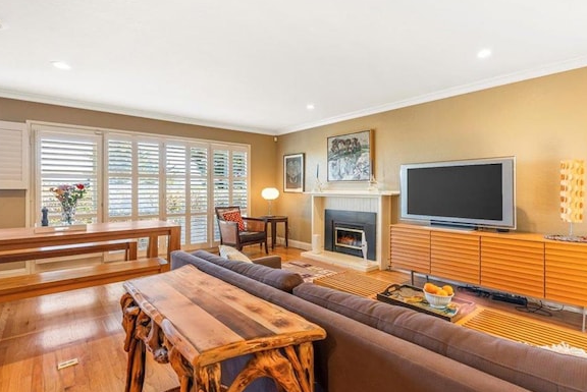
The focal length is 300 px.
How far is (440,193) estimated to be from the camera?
379cm

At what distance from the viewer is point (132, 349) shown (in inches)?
62.3

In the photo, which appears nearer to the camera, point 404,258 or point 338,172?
point 404,258

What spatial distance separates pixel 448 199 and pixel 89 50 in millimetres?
4122

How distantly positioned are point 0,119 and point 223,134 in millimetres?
3229

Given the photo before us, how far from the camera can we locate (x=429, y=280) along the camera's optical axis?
157 inches

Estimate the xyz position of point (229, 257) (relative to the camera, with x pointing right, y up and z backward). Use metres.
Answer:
(-0.48, -0.46, -2.29)

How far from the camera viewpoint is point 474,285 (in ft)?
11.1

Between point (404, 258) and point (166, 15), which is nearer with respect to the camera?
point (166, 15)

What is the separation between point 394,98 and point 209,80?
8.30 ft

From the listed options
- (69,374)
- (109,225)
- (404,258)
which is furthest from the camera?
(404,258)

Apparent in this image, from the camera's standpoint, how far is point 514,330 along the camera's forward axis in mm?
2500

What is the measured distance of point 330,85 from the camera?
12.1ft

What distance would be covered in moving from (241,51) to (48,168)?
342 cm

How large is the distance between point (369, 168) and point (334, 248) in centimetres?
156

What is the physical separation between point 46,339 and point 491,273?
13.4 feet

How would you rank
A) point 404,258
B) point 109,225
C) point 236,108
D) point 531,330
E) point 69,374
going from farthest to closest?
point 236,108 > point 404,258 > point 109,225 > point 531,330 > point 69,374

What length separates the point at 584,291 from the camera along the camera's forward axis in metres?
2.60

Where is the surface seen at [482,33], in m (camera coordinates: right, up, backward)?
(1.53, 1.32, -2.43)

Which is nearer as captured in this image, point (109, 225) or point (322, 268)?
point (109, 225)

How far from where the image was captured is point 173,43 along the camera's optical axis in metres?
2.58

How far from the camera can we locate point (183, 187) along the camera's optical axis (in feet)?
17.9

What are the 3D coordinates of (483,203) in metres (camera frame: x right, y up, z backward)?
(2.12, -0.08, -3.41)
